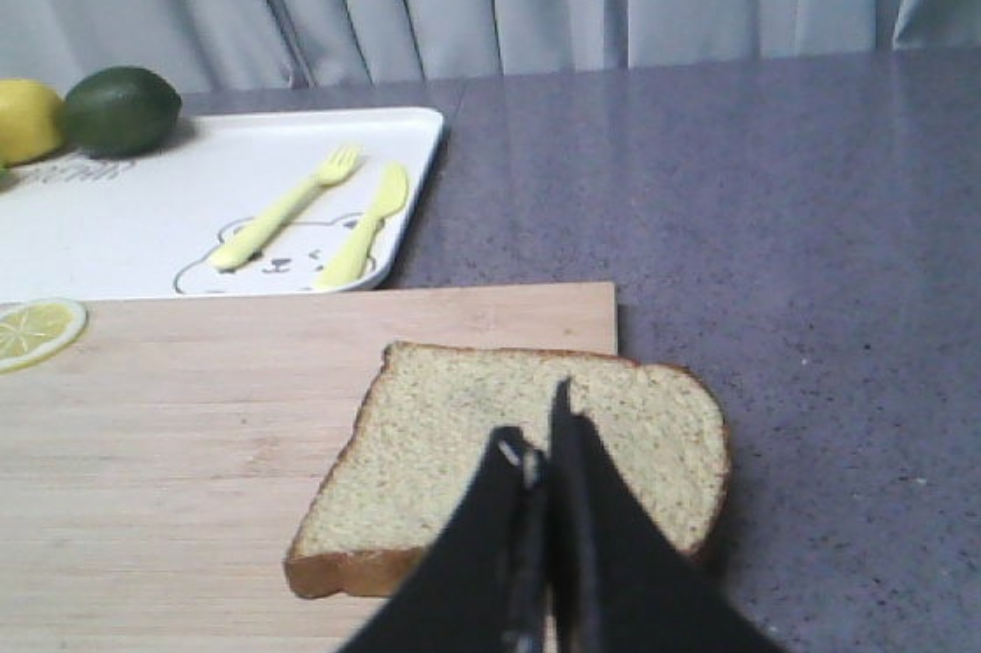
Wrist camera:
| the bread left or right of hand | left |
| forward distance from fingertips along the tool axis to the bread | 20.0 cm |
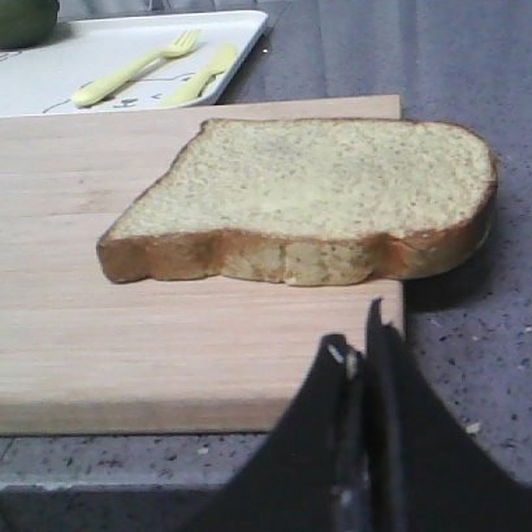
| the pale yellow fork at pixel (91,93) left or right of hand | left |
| forward distance from fingertips along the tool axis to the bread | 13.3 cm |
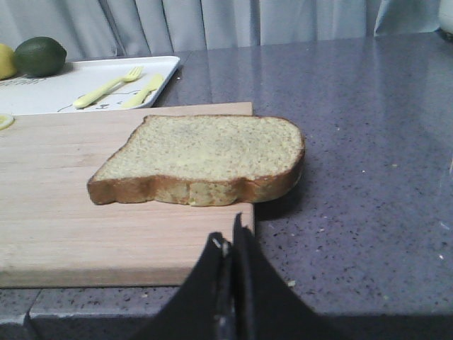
| the bread left or right of hand | left |
| forward distance from fingertips along the tool axis to the bread | 13.5 cm |
